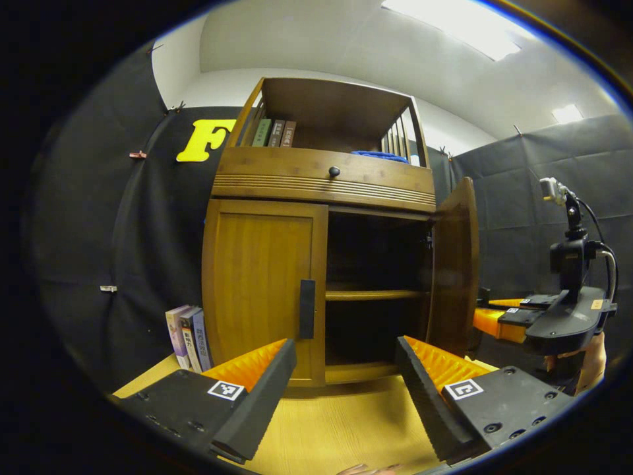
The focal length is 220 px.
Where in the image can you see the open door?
(455, 264)

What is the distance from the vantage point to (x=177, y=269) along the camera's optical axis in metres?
0.85

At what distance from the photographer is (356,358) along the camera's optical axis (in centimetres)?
64.8

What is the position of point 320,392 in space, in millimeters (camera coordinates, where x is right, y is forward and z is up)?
(-9, 495, -549)

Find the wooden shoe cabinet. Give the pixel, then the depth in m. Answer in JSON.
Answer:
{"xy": [320, 185], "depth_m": 0.503}

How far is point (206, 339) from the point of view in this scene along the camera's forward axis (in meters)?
0.56

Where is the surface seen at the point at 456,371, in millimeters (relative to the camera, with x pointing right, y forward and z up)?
(74, 75, -86)

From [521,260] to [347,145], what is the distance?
1.18 m

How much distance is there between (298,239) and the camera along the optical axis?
49.1 centimetres

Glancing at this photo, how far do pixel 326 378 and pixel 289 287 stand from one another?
1.207ft

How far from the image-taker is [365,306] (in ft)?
2.98

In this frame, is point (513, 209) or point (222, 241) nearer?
point (222, 241)

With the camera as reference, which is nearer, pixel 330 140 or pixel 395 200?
pixel 395 200

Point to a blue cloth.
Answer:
(379,155)

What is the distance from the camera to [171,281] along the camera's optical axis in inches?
32.61

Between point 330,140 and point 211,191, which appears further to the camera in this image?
point 330,140

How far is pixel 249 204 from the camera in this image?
18.97 inches

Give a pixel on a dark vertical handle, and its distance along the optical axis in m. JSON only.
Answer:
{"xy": [307, 309], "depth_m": 0.447}

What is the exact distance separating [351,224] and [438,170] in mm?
1098

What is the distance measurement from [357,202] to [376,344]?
0.68 metres

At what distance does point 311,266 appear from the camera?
0.49 meters
